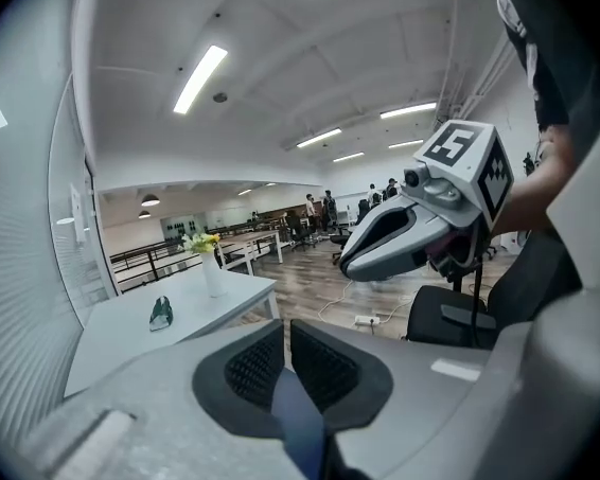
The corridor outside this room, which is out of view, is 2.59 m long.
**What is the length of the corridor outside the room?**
The corridor outside the room is 2.59 m long.

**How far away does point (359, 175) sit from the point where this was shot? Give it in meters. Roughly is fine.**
5.5

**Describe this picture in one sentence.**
A wide-angle view of a large, bright indoor workspace shows a dark gripper at the bottom, a grey gripping device with black-and-white markers on the right, white tables, and people in the background.

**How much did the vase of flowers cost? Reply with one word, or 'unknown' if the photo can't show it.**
Unknown

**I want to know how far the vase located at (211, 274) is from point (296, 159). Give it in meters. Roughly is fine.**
5.7

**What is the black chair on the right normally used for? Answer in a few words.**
Sitting on

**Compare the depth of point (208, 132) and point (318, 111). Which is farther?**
point (318, 111)

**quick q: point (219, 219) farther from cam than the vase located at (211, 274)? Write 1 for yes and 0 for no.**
1

